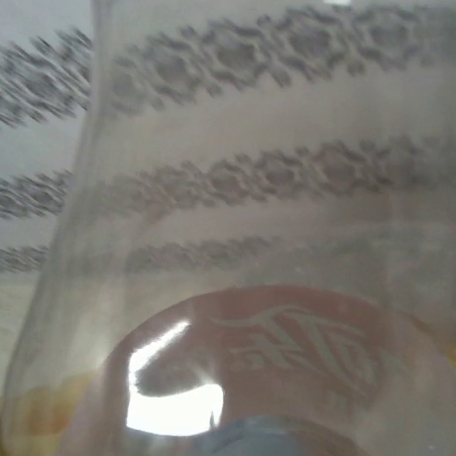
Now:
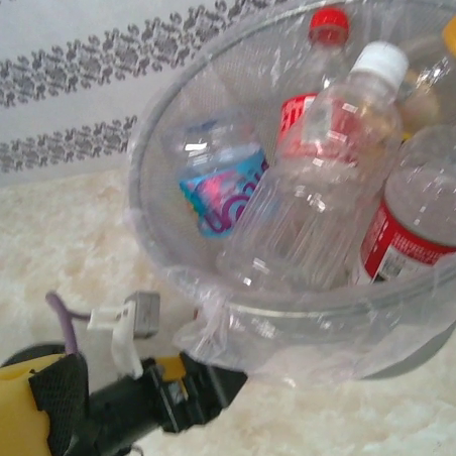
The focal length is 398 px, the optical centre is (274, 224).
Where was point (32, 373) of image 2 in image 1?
on the gripper
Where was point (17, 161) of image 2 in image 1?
out of view
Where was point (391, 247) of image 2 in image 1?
out of view
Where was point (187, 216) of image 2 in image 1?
out of view
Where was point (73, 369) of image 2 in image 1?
on the gripper
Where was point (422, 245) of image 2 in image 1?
out of view
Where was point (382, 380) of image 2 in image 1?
out of view
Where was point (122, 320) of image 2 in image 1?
out of view
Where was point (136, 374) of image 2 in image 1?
out of view
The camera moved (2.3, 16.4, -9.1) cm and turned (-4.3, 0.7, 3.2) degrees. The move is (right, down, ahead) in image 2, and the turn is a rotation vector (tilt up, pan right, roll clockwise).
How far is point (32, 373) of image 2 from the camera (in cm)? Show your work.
Same point in image 1: it moves with the camera, so can't triangulate
Estimated depth ≈ 7.9 cm
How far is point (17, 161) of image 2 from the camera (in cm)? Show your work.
Same point in image 1: out of view, so can't triangulate
Estimated depth ≈ 73.5 cm
